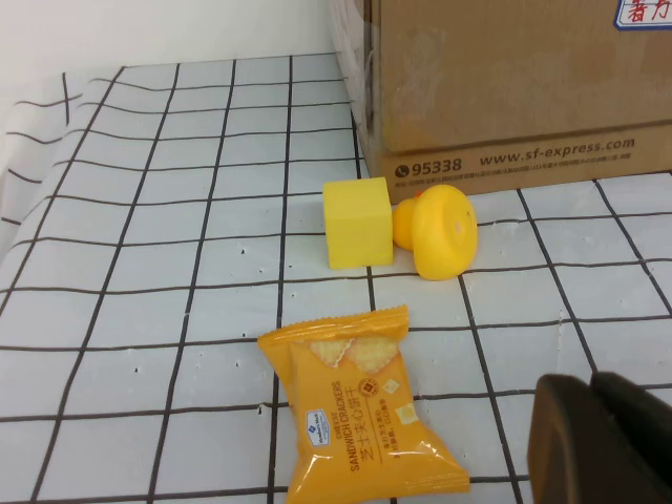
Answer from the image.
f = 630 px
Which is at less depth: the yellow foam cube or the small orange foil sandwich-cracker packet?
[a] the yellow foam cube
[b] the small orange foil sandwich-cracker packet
b
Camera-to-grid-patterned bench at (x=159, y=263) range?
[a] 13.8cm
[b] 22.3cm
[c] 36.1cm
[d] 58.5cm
c
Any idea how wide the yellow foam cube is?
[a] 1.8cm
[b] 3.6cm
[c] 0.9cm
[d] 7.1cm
b
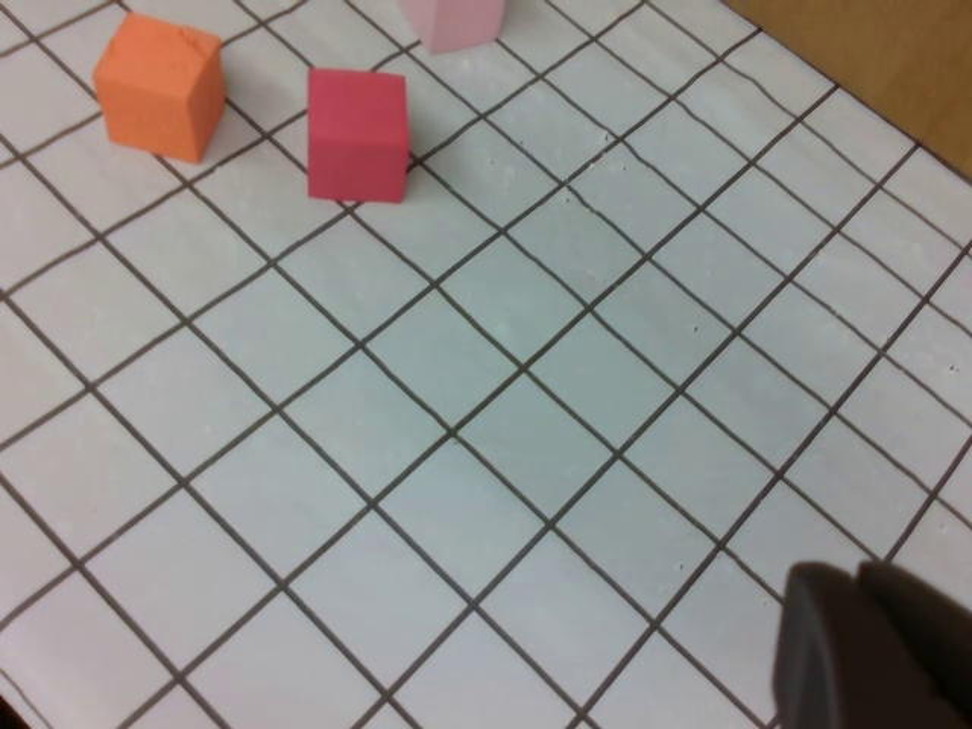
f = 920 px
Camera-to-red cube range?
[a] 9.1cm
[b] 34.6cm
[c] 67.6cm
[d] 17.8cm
b
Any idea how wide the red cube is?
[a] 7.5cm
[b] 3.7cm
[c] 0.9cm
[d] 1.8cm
b
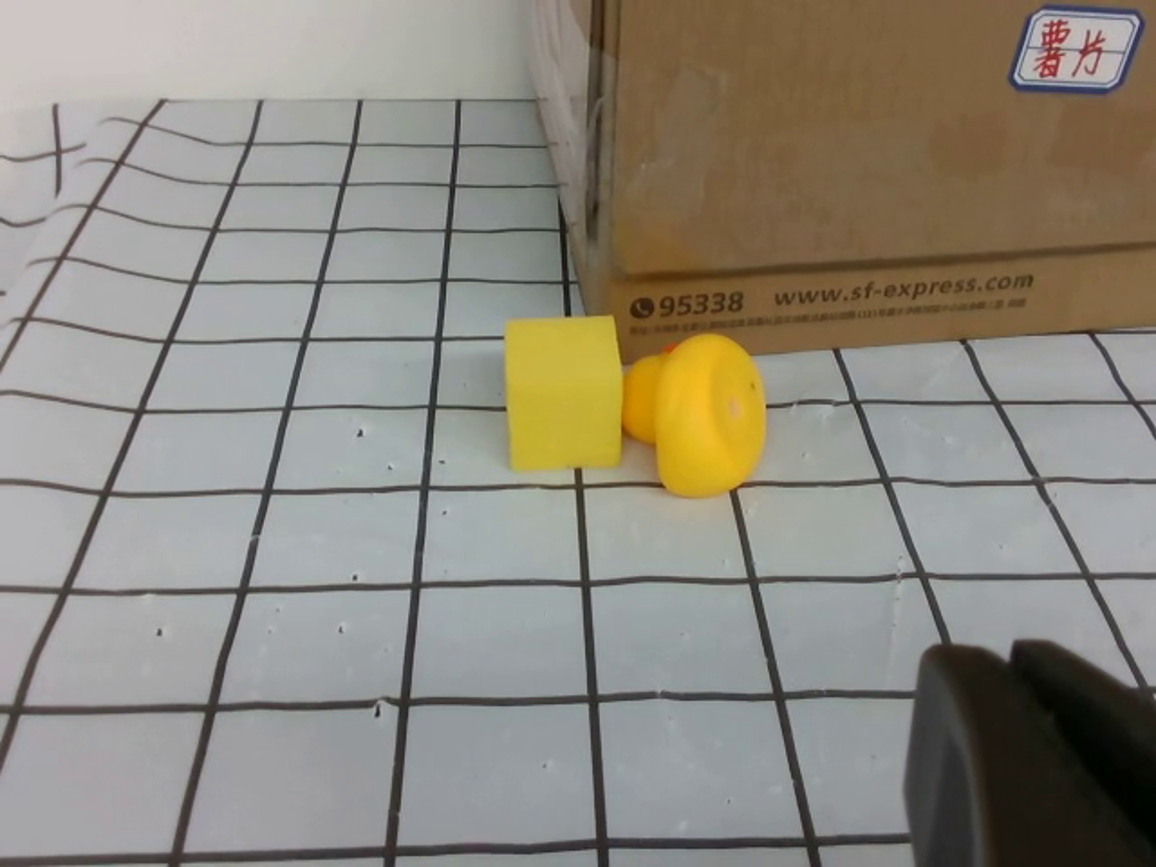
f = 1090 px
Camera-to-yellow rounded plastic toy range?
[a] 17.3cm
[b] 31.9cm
b
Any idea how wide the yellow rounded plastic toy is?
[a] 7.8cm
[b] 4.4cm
b
